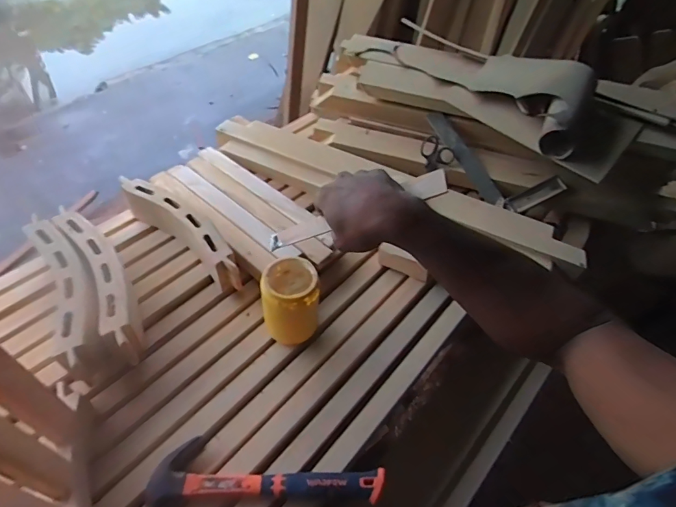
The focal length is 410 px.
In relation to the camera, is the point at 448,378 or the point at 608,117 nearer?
the point at 448,378

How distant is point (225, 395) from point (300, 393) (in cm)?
13.2

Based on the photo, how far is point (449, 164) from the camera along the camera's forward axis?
3.238 ft

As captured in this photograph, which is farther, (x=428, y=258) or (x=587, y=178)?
(x=587, y=178)

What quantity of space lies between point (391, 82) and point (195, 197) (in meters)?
0.626

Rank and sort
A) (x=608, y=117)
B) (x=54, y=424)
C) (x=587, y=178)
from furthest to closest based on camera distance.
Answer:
(x=608, y=117) → (x=587, y=178) → (x=54, y=424)

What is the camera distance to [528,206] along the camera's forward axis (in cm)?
97.9

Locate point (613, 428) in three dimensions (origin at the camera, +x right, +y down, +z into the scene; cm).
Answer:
(21.9, 14.0, 32.9)

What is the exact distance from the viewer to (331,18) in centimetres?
189.3

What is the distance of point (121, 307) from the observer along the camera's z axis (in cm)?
63.8

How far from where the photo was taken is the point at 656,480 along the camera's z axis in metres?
0.255

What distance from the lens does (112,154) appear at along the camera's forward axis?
8.269 feet

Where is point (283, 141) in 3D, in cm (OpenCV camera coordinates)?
(-13.6, -27.9, 101.7)

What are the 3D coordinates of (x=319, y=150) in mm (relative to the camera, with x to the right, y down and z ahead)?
(-47, -255, 1011)

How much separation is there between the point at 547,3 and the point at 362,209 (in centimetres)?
183.5

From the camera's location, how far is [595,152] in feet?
2.985

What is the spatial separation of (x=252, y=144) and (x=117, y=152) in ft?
6.456

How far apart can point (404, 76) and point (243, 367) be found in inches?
33.99

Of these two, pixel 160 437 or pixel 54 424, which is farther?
pixel 160 437

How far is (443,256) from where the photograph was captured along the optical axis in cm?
41.5

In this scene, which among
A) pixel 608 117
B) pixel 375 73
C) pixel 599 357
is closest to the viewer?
pixel 599 357

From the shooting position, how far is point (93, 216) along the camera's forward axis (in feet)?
7.164

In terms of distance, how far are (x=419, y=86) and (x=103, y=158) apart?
7.066ft
